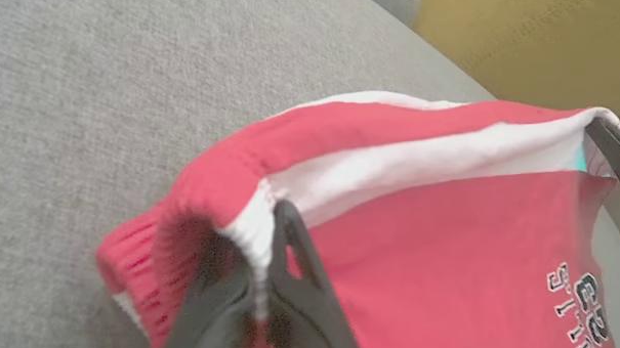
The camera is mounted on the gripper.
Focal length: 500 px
depth at the point at (528, 254):
24.2 cm
distance camera to the point at (32, 303):
10.4 cm
Distance (the point at (212, 268), the point at (612, 22)):
64.6 cm
